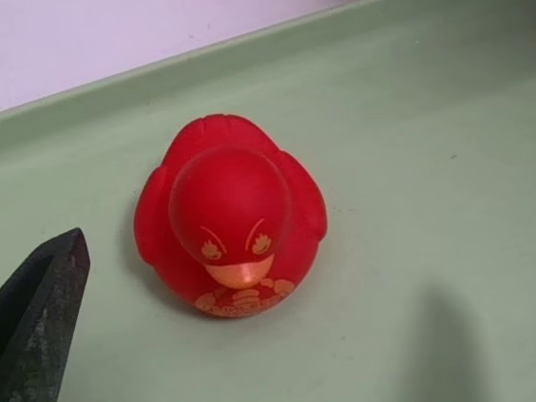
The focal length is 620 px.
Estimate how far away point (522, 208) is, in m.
0.17
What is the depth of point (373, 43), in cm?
20.4
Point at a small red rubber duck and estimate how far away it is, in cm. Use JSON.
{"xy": [231, 208], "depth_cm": 12.7}
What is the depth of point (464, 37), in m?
0.20
